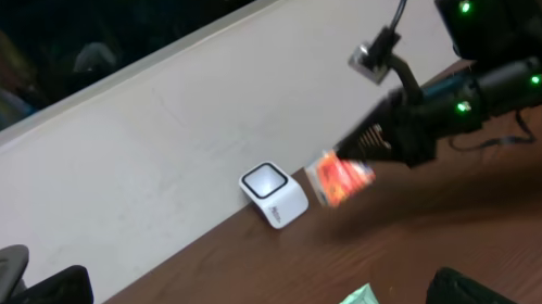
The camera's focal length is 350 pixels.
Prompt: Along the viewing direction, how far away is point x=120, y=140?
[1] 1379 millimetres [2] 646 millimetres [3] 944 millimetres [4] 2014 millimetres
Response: 2

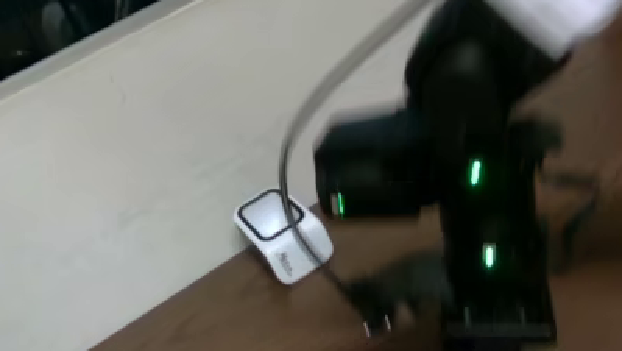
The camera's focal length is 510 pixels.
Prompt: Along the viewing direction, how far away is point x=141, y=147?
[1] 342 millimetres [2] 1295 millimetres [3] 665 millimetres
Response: 3

